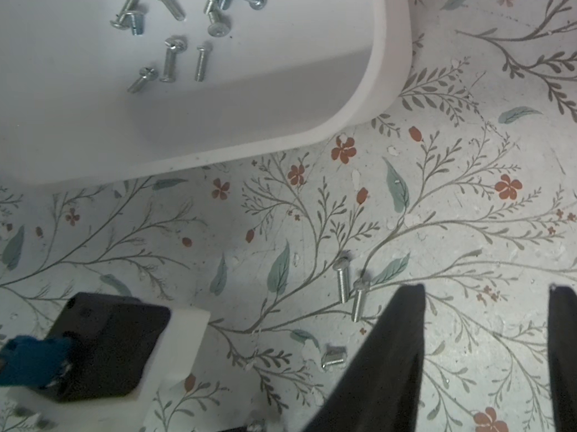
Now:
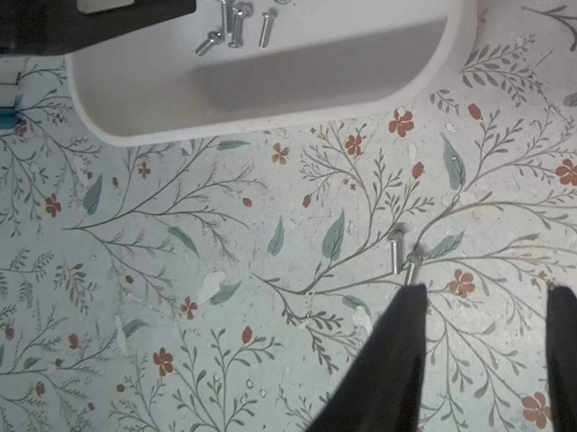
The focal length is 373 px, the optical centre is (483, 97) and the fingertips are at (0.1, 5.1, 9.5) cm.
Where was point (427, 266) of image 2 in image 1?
[374, 291]
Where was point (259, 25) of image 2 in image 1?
[194, 59]
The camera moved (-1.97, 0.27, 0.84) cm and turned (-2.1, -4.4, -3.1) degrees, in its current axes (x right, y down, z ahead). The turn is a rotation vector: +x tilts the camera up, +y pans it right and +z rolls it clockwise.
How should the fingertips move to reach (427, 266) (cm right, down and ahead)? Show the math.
In image 1: (374, 291)
Lens distortion: small
Without the rotation = (374, 291) rotated by (2.1, 4.4, 3.1) degrees = (397, 265)
Disparity in x = 397 - 427 = -30 px
Pixels from centre = 397 - 483 = -86 px
Depth = (focal length * move right - pixels from centre * move ahead) / disparity = (373 * (-1.97) - (-86) * 0.84) / (-30) = (-734.81 - (-72.24)) / (-30) = -662.57 / (-30) = 22.1 cm
Right of the camera: about -3.3 cm
Down from the camera: about 9.4 cm
From the fingertips = (right, down, depth) - fingertips = (-3.3, 9.4, 22.1) - (0.1, 5.1, 9.5) = (-3.4, 4.3, 12.6) cm
Between the fingers? no
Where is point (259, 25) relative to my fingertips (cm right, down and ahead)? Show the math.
In image 1: (194, 59)
Lens distortion: small
Without the rotation = (194, 59) rotated by (2.1, 4.4, 3.1) degrees = (239, 33)
Disparity in x = 239 - 259 = -20 px
Pixels from centre = 239 - 483 = -244 px
Depth = (focal length * move right - pixels from centre * move ahead) / disparity = (373 * (-1.97) - (-244) * 0.84) / (-20) = (-734.81 - (-204.96)) / (-20) = -529.85 / (-20) = 26.5 cm
Right of the camera: about -16.0 cm
Down from the camera: about -4.7 cm
From the fingertips = (right, down, depth) - fingertips = (-16.0, -4.7, 26.5) - (0.1, 5.1, 9.5) = (-16.1, -9.8, 17.0) cm
Between the fingers? no
